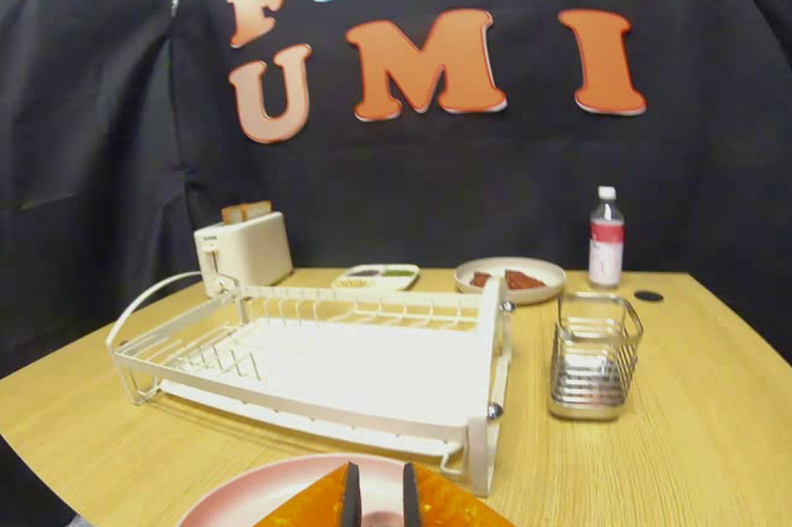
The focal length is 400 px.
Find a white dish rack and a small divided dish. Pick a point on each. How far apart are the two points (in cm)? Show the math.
White dish rack: at (317, 367), depth ≈ 44.6 cm
Small divided dish: at (375, 276), depth ≈ 74.2 cm
Gap across the image ≈ 15.6 cm
Depth gap = 74.2 - 44.6 = 29.6 cm
Distance = √(gap across the image² + depth gap²) = √(15.6² + 29.6²) = 33.5 cm
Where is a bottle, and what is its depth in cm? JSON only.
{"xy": [605, 239], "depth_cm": 56.2}
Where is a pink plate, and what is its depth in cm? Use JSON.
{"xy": [228, 515], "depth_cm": 21.3}
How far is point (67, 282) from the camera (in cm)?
83.1
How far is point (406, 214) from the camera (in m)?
0.850
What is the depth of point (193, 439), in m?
0.316
